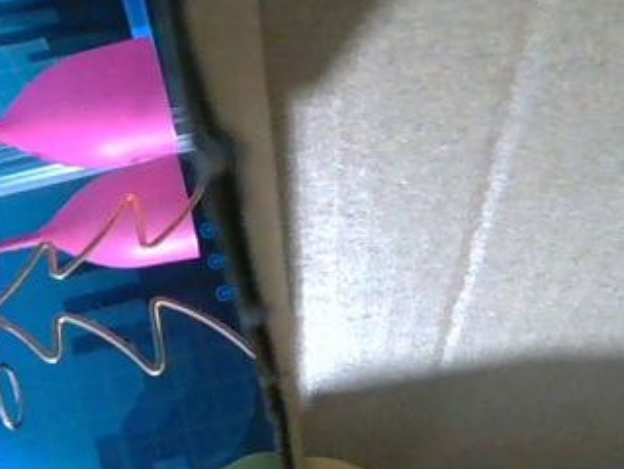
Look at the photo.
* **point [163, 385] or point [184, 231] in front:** point [184, 231]
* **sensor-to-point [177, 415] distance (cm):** 81.1
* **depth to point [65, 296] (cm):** 82.9
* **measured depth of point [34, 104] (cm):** 48.3
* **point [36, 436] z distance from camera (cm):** 79.2
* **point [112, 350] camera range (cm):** 82.0
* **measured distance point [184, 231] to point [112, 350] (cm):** 29.8
